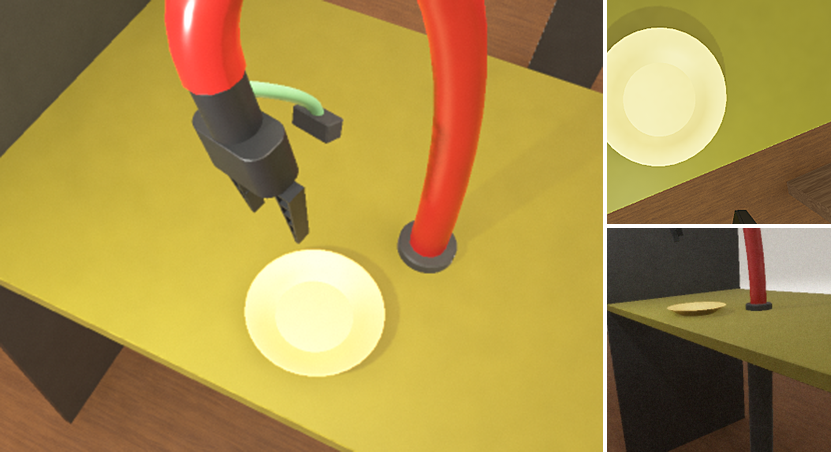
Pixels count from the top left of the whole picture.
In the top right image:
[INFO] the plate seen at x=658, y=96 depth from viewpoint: 12.5 inches
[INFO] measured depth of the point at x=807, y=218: 72.6 inches
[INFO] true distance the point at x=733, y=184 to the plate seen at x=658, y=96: 52.0 inches
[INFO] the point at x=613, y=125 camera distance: 11.1 inches
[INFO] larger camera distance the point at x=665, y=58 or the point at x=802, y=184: the point at x=802, y=184
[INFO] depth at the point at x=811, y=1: 15.9 inches
